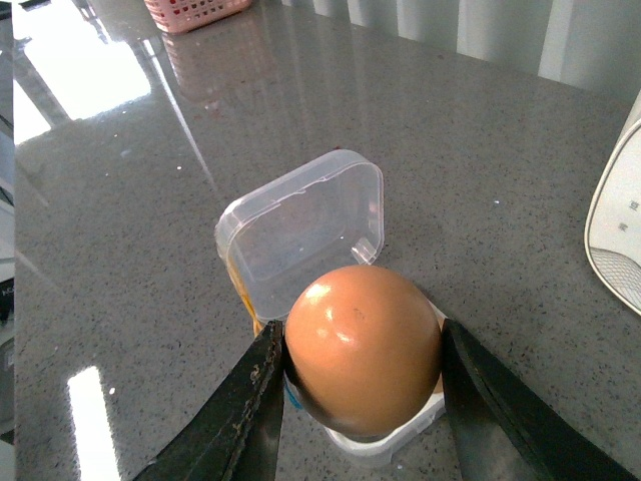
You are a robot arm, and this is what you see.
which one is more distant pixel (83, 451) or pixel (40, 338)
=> Pixel (40, 338)
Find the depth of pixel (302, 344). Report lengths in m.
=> Around 0.089 m
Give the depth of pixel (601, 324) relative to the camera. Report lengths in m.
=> Around 0.264 m
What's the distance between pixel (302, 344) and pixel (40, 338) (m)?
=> Around 0.374 m
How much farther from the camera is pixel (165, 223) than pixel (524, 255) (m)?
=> Around 0.124 m
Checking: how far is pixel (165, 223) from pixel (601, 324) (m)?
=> Around 0.408 m
